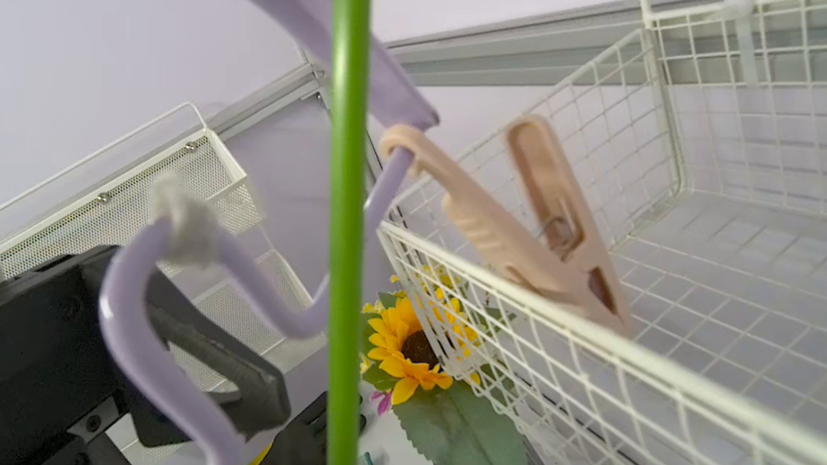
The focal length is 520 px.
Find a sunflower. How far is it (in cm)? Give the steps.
Pixel: (404, 354)
Endpoints: (378, 311), (419, 386)
Size in pixels = sqrt((419 - 378)^2 + (386 - 311)^2) = 85 px
Actual size: about 5.4 cm
Distance from the camera = focal length * actual size / size in pixels = 520 * 5.4 / 85 = 33.0 cm
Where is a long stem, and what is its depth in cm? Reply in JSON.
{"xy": [352, 14], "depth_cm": 5.9}
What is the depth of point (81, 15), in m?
0.568
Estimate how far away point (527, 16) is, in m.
0.324
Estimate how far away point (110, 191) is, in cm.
60.2
